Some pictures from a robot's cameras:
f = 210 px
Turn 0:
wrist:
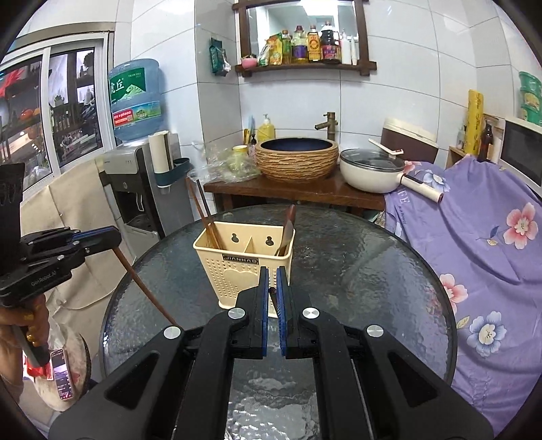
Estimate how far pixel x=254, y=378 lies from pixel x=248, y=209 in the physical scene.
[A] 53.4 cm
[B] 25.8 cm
[A]
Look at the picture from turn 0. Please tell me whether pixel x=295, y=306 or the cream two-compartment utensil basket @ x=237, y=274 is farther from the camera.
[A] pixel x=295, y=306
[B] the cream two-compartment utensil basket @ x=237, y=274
[B]
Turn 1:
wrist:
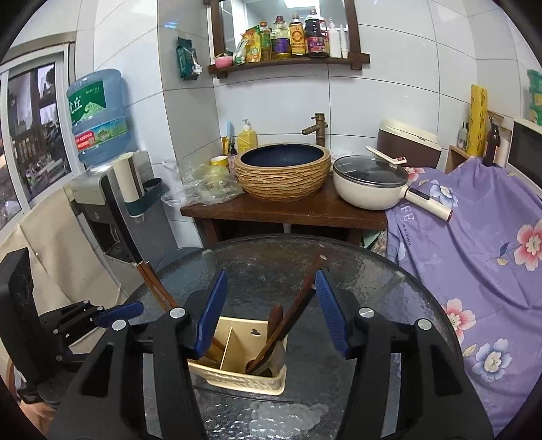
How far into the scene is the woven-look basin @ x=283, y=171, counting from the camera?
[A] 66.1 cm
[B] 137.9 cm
[A]
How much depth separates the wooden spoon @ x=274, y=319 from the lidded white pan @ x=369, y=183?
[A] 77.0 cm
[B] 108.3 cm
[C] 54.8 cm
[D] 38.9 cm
[D]
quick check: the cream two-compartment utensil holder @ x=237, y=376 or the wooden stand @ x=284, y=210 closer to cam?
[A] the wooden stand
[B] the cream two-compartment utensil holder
[B]
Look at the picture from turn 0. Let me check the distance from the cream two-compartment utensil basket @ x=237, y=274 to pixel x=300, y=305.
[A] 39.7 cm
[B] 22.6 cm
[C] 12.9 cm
[B]
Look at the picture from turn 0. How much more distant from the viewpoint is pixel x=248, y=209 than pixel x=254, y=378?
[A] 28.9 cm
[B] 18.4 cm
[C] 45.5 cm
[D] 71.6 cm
[C]
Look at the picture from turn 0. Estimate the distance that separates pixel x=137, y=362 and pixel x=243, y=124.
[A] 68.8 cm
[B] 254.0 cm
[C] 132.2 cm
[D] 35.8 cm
[C]
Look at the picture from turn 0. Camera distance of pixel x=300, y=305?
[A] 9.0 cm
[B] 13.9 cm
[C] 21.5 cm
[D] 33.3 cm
[A]
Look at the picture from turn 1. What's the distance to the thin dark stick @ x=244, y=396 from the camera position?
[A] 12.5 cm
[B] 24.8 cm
[B]
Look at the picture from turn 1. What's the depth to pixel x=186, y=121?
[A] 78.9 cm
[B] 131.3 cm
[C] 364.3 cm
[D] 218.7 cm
[A]
